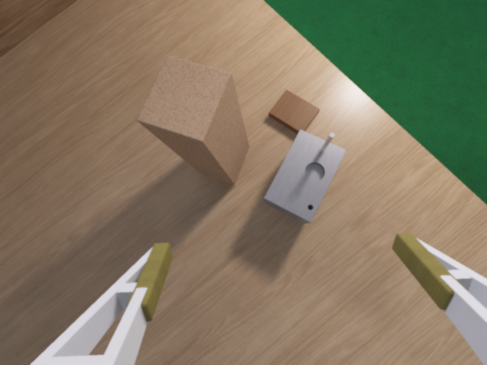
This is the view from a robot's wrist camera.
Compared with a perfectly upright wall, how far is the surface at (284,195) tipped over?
90 degrees

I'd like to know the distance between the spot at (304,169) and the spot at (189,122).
17.8 cm

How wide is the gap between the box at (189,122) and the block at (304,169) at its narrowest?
5.6 cm

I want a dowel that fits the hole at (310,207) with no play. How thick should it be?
0.7 cm

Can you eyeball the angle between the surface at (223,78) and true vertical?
89 degrees

